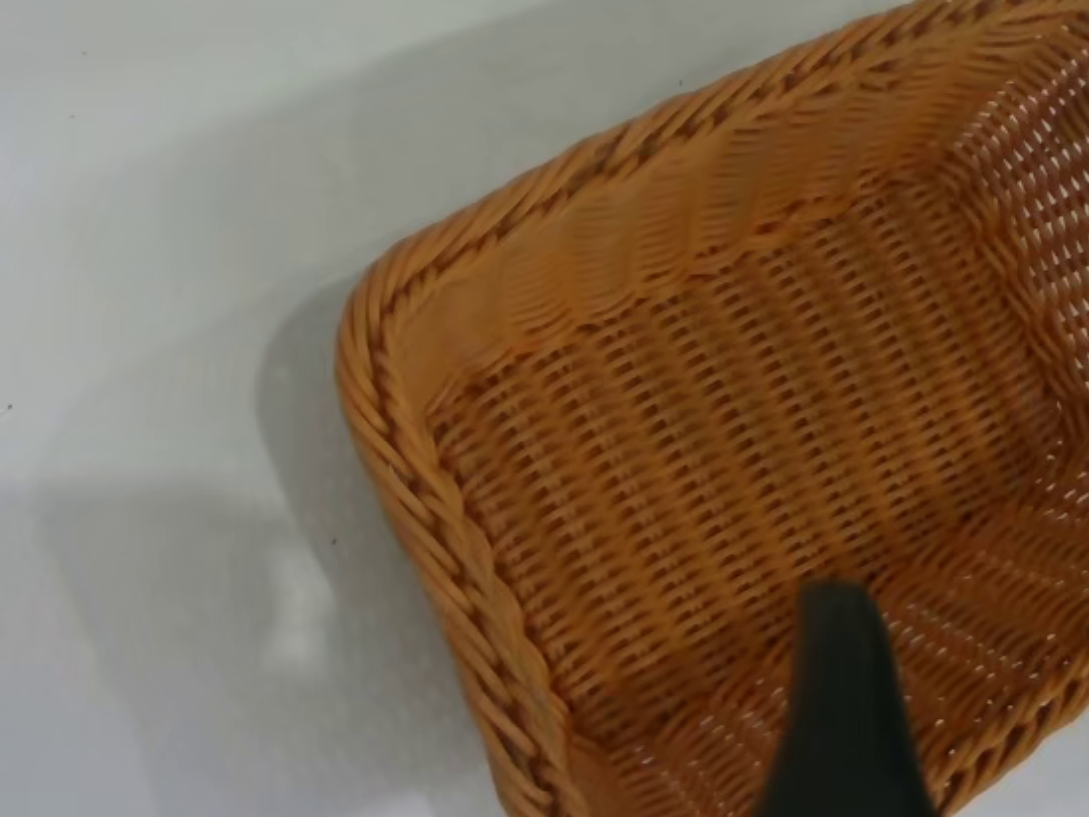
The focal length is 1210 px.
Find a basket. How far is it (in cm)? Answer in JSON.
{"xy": [895, 313], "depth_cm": 43.7}
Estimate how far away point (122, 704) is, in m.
0.336
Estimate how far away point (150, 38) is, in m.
0.362
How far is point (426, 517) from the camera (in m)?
0.282
